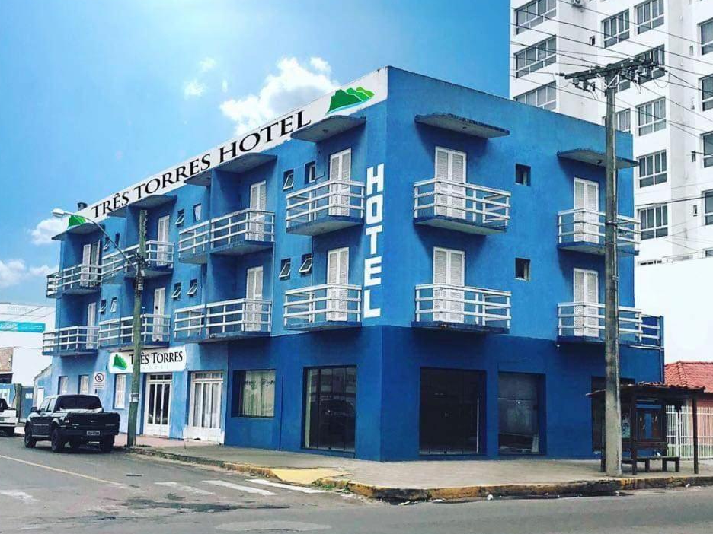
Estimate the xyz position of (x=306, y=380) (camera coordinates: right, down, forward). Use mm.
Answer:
(-1553, 3543, 28362)

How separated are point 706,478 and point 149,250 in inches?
940

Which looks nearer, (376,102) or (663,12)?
(376,102)

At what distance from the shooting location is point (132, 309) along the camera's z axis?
40.9 metres

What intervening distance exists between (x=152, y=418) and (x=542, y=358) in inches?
689

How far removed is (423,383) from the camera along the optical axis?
26.1 metres

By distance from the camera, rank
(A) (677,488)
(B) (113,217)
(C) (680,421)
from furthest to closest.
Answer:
1. (B) (113,217)
2. (C) (680,421)
3. (A) (677,488)

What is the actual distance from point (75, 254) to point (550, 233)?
2696cm

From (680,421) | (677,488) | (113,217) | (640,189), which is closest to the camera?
(677,488)

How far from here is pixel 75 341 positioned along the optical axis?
4507 cm

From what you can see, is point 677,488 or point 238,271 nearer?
point 677,488

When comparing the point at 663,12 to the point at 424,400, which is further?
the point at 663,12

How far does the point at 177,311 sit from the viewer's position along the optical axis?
33924mm

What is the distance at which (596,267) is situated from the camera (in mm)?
30911

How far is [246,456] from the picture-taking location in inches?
1010

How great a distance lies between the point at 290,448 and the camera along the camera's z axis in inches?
1115

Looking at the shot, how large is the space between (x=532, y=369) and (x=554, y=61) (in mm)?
40092

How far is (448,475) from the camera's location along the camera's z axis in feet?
67.3

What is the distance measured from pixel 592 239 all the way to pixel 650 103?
3059 centimetres

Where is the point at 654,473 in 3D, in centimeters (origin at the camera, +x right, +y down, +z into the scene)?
(749, 520, 2293)

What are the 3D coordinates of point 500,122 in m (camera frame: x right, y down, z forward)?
(4.54, -4.56, 28.64)

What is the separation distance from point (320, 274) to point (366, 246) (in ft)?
8.49

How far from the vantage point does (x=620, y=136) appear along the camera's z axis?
32.3 meters
